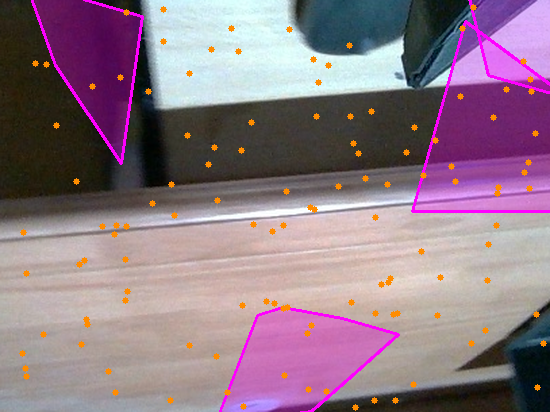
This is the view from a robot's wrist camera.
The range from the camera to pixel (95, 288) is 331 millimeters.
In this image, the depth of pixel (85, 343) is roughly 410 millimeters.
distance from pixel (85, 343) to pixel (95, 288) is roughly 102 millimeters
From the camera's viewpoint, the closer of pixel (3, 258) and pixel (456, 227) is pixel (3, 258).
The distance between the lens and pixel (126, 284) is 332 millimeters.
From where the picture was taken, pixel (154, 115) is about 312 millimeters away.
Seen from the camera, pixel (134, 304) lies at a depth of 360 millimeters.
